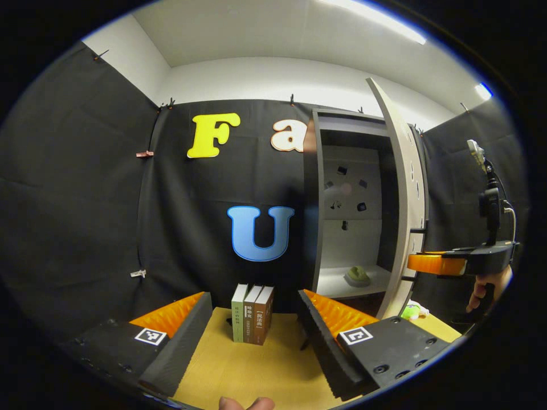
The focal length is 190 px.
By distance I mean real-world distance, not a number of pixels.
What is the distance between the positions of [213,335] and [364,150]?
1199 millimetres

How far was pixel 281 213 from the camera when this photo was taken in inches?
35.04

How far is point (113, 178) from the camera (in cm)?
53.4

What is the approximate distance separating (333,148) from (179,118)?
86.2cm

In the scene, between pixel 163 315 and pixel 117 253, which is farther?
pixel 117 253

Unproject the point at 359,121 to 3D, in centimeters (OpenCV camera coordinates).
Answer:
(31.2, -33.4, 53.2)

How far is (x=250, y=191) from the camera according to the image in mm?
885

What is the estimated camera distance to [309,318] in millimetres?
105

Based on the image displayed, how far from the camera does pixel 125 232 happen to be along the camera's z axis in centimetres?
61.0

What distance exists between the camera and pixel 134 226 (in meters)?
0.676

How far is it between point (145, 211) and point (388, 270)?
3.845 ft

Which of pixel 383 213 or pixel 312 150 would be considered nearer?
pixel 312 150

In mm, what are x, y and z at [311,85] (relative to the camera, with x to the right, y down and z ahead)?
(280, -886, 939)

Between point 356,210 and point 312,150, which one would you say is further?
point 356,210

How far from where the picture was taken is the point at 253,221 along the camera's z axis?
876mm

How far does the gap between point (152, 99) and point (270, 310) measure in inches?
61.44

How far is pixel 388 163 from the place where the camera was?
682 mm
